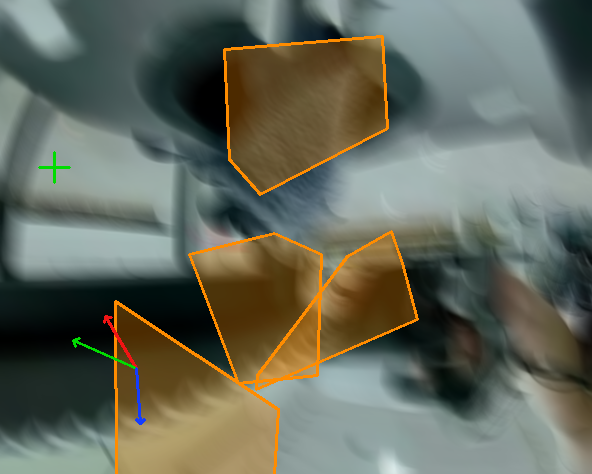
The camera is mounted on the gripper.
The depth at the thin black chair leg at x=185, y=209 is 36 centimeters.
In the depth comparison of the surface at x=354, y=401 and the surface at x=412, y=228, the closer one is the surface at x=412, y=228.
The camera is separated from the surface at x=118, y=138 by 41 centimeters.
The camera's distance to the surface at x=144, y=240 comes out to 116 centimeters.
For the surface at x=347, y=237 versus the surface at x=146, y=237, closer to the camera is the surface at x=146, y=237.
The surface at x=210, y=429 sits 144 centimeters from the camera.
